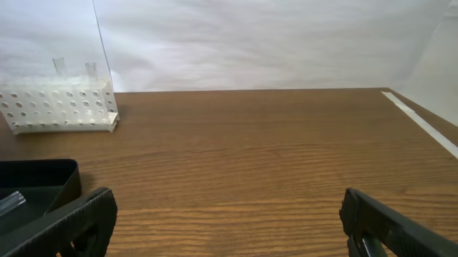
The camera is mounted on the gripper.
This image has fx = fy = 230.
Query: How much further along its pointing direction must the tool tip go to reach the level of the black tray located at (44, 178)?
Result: About 5.6 inches along the axis.
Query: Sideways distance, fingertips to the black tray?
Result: Approximately 10.4 inches to the left.
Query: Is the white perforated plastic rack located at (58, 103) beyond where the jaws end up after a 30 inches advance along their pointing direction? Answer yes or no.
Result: no
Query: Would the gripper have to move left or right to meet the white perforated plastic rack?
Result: The answer is left.
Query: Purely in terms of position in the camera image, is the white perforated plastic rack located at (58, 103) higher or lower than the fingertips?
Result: In the camera image, the white perforated plastic rack located at (58, 103) appears higher than the fingertips.
